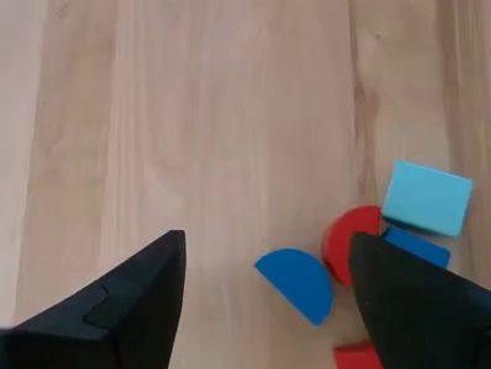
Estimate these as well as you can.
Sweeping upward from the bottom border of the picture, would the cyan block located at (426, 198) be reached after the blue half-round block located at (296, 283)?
yes

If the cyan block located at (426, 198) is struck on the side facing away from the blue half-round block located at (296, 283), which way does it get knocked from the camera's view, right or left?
left

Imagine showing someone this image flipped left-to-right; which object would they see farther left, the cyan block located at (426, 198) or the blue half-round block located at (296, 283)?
the cyan block

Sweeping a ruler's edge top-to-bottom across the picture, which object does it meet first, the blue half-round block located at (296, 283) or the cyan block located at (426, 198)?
the cyan block

